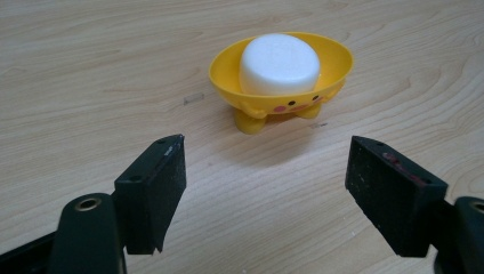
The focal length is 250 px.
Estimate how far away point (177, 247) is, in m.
0.173
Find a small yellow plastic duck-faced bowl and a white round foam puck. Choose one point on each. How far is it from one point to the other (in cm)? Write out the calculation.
Small yellow plastic duck-faced bowl: pixel (272, 104), depth ≈ 18.8 cm
White round foam puck: pixel (279, 62), depth ≈ 19.3 cm
Offset across the image ≈ 3.4 cm
Depth offset = 19.3 − 18.8 = 0.5 cm
Distance = √(offset across the image² + depth offset²) = √(3.4² + 0.5²) = 3.4 cm
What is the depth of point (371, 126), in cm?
24.6
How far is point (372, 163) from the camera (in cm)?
8.4
